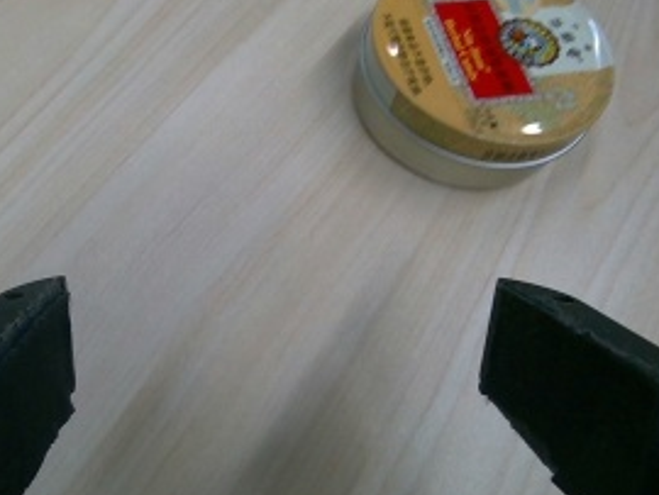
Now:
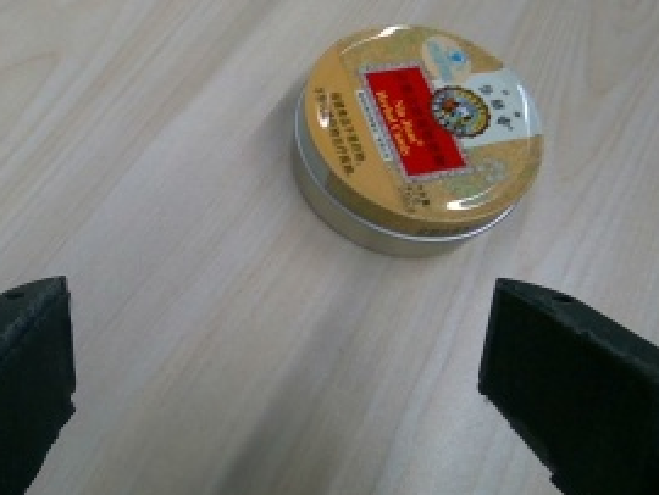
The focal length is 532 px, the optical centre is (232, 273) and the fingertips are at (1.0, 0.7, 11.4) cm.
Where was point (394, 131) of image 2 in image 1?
[461, 58]
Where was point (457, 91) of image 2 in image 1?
[526, 23]
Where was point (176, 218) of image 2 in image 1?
[237, 141]
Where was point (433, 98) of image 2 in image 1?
[501, 29]
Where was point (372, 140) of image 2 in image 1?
[439, 64]
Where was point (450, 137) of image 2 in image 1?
[518, 66]
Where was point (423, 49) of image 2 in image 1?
out of view
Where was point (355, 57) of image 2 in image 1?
out of view
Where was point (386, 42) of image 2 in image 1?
out of view
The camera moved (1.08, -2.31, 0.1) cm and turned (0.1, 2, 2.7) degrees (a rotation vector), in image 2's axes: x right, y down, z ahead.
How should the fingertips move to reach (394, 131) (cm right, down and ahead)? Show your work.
In image 1: (461, 58)
Lens distortion: small
With the camera's turn undone = (461, 58) rotated by (-0.1, -2, -2.7) degrees = (429, 52)
Parallax in y = 52 - 131 = -79 px
Pixels from centre = 52 - 273 = -221 px
Depth = (focal length * move down - pixels from centre * move ahead) / parallax = (532 * (-2.31) - (-221) * 0.1) / (-79) = (-1228.92 - (-22.1)) / (-79) = -1206.82 / (-79) = 15.3 cm
Right of the camera = (x - centre x) * depth / focal length = (394 - 232) * 15.3 / 532 = 4.7 cm
Down from the camera = (y - centre y) * depth / focal length = (131 - 273) * 15.3 / 532 = -4.1 cm
From the fingertips = (right, down, depth) - fingertips = (4.7, -4.1, 15.3) - (1.0, 0.7, 11.4) = (3.7, -4.8, 3.9) cm
Would the fingertips close on that exact spot? no
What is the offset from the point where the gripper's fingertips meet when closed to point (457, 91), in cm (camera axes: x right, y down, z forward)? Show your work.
In image 1: (526, 23)
Lens distortion: small
With the camera's turn undone = (526, 23) rotated by (-0.1, -2, -2.7) degrees = (490, 16)
Parallax in y = 16 - 91 = -75 px
Pixels from centre = 16 - 273 = -257 px
Depth = (focal length * move down - pixels from centre * move ahead) / parallax = (532 * (-2.31) - (-257) * 0.1) / (-75) = (-1228.92 - (-25.7)) / (-75) = -1203.22 / (-75) = 16.0 cm
Right of the camera = (x - centre x) * depth / focal length = (457 - 232) * 16.0 / 532 = 6.8 cm
Down from the camera = (y - centre y) * depth / focal length = (91 - 273) * 16.0 / 532 = -5.5 cm
From the fingertips = (right, down, depth) - fingertips = (6.8, -5.5, 16.0) - (1.0, 0.7, 11.4) = (5.8, -6.2, 4.6) cm
Would the fingertips close on that exact spot? no
